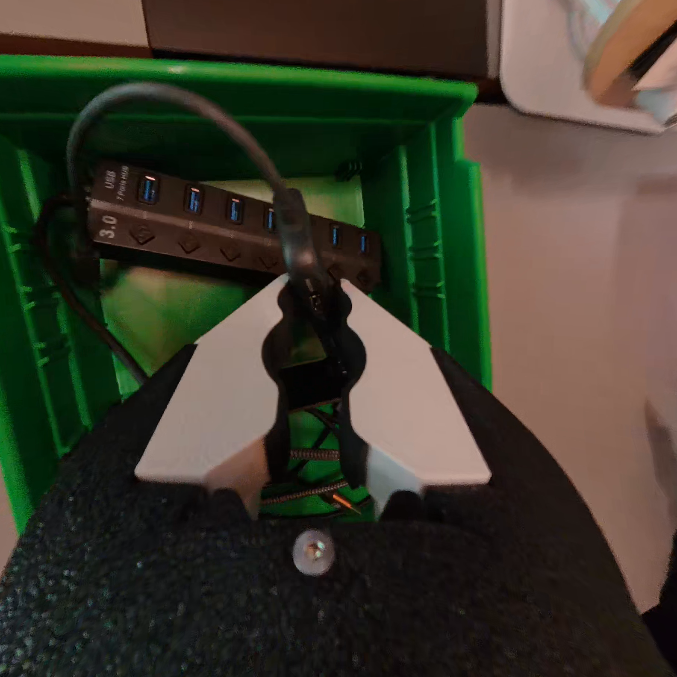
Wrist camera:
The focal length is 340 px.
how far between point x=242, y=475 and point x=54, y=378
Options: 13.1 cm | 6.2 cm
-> 13.1 cm
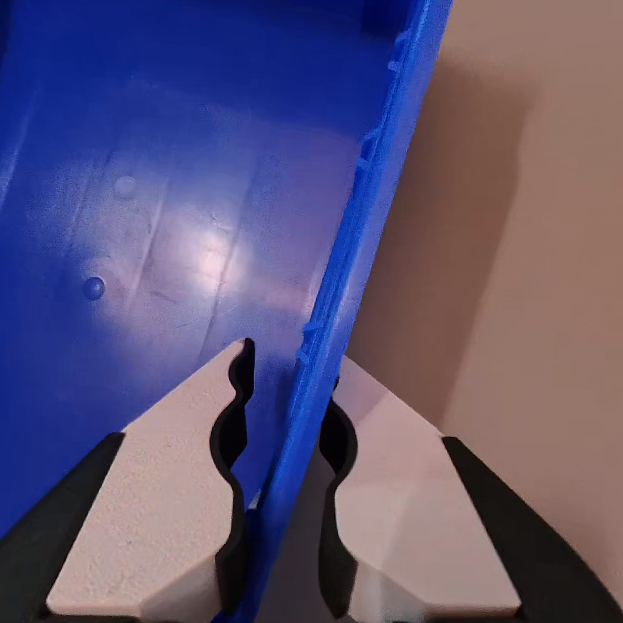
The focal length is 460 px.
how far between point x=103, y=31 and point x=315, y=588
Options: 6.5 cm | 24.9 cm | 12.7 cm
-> 24.9 cm
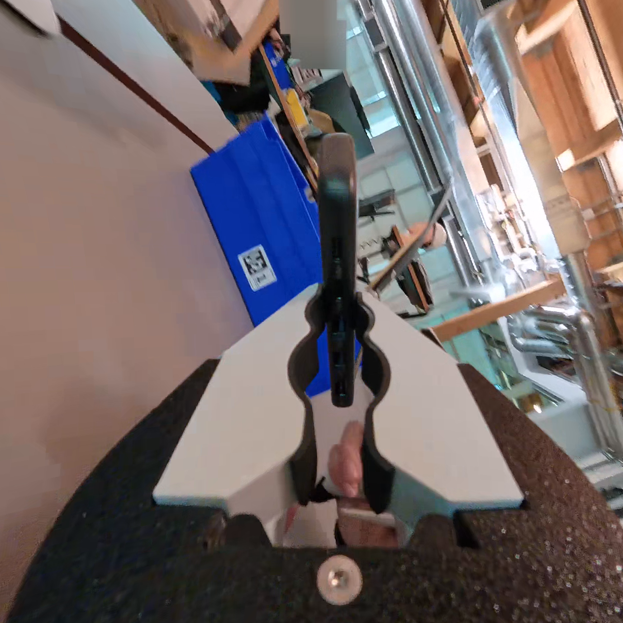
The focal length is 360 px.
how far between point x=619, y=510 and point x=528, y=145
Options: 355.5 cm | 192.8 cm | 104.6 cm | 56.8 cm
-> 355.5 cm
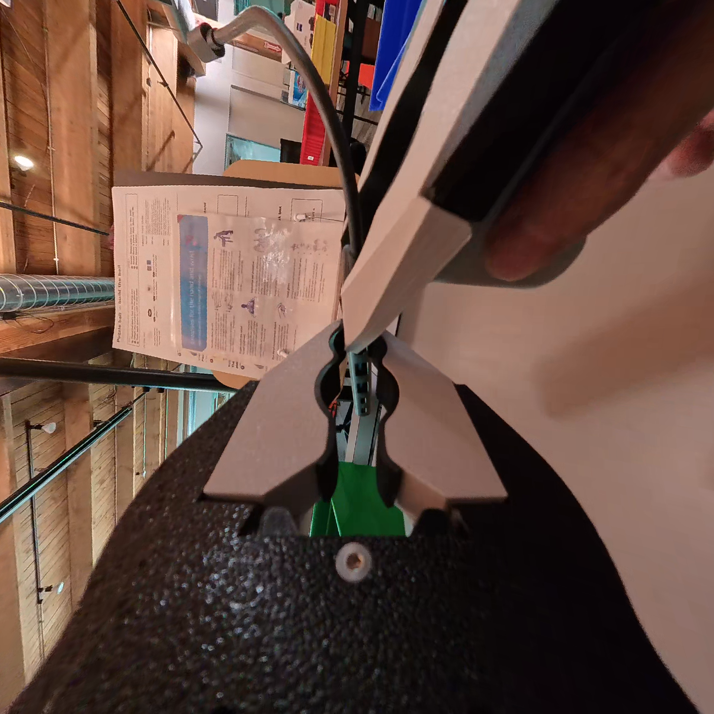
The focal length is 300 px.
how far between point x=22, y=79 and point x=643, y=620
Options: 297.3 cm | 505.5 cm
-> 505.5 cm
